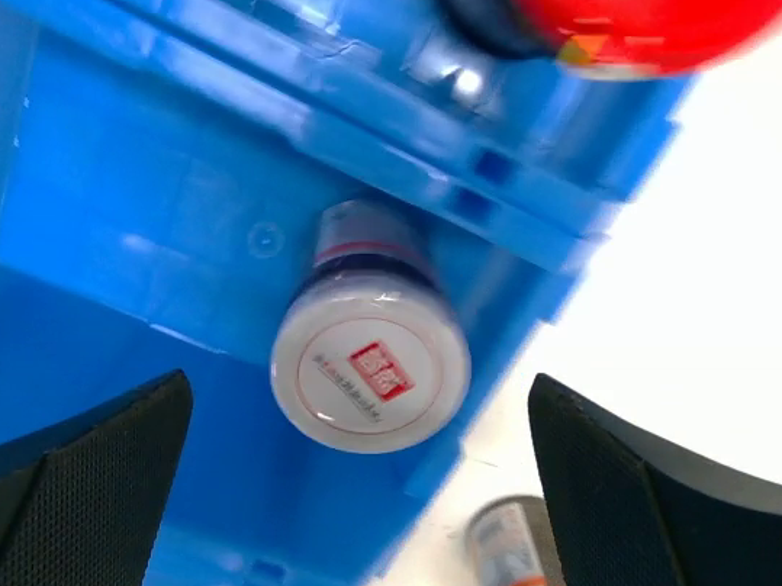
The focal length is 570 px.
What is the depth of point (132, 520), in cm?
11.7
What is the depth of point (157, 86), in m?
0.224
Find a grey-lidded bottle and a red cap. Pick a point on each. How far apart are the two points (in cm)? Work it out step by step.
Grey-lidded bottle: at (370, 366), depth ≈ 17.1 cm
Red cap: at (643, 10), depth ≈ 9.5 cm
Gap across the image ≈ 8.1 cm
Depth gap = 17.1 − 9.5 = 7.6 cm
Distance = √(gap across the image² + depth gap²) = √(8.1² + 7.6²) = 11.1 cm
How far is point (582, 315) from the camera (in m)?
0.276
